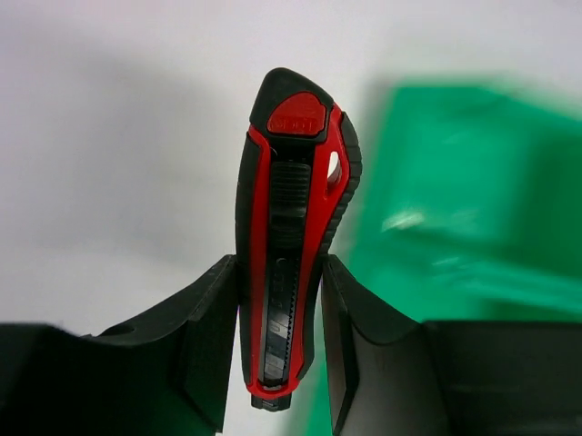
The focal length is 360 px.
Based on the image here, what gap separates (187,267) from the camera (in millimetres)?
278

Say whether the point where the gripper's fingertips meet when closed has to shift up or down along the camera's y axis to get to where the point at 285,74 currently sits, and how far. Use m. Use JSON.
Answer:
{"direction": "up", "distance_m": 0.062}

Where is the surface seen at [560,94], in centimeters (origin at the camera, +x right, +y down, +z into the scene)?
(23.8, -11.5, 31.2)

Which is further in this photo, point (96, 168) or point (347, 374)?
point (96, 168)

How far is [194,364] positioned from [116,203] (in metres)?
0.216

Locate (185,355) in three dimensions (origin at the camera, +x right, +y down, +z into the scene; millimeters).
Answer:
(-23, 28, 74)

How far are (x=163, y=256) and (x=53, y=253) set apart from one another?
3.07 inches

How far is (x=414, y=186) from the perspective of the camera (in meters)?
0.279

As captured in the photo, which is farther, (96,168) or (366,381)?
(96,168)

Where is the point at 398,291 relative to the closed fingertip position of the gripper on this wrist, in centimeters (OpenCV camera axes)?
(8.5, 3.5, 11.5)

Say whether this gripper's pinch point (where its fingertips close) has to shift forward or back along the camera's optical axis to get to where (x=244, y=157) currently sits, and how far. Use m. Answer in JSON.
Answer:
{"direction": "back", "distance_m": 0.033}

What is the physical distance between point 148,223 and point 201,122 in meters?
0.086

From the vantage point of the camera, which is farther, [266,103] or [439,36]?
[439,36]

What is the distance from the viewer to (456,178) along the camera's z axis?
11.19 inches

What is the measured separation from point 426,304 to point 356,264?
6.6cm

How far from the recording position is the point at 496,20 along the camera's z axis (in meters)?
0.292

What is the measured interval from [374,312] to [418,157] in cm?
22.3

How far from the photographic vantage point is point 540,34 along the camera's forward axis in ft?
0.985

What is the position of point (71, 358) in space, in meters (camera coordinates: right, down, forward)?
(-0.027, 0.016, 0.042)

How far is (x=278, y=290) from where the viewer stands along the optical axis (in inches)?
5.22

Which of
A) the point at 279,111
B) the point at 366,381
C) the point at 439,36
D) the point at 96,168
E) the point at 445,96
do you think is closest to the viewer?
the point at 366,381

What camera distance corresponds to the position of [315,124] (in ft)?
0.360

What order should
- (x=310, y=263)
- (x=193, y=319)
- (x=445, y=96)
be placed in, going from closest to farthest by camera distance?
(x=193, y=319) → (x=310, y=263) → (x=445, y=96)

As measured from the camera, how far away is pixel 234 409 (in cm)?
30.3

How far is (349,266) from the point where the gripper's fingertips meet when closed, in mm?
120

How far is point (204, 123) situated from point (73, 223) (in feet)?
0.397

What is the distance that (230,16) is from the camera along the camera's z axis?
0.839 ft
